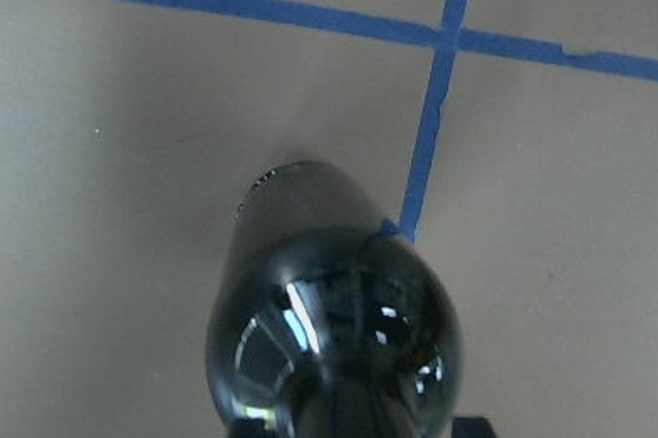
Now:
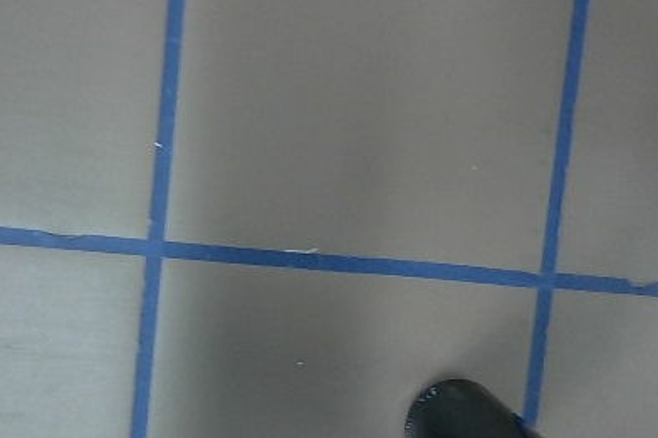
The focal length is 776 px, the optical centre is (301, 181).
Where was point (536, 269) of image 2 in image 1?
[435, 22]
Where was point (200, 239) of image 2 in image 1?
out of view
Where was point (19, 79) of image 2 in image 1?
out of view
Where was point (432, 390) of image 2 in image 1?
[273, 171]
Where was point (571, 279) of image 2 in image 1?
[483, 39]
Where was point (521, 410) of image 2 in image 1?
[399, 210]
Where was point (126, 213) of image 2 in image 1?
out of view
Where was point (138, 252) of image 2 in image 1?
out of view
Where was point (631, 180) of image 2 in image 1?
out of view
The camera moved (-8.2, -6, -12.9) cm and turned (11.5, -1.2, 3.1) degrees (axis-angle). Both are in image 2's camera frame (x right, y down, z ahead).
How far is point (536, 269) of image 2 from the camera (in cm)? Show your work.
Same point in image 1: (435, 22)
Lens distortion: small
Without the rotation = (435, 22) rotated by (-11.5, 1.2, -3.1) degrees = (444, 172)
Parallax in y = 172 - 269 = -97 px
Pixels from centre = 172 - 181 = -9 px
Depth = (focal length · move down - pixels from centre · move ahead) / parallax = (776 · (-6) - (-9) · (-12.9)) / (-97) = (-4656 - 116.1) / (-97) = -4772.1 / (-97) = 49.2 cm
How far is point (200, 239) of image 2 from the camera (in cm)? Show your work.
Same point in image 1: out of view, so can't triangulate
Estimated depth ≈ 46.1 cm
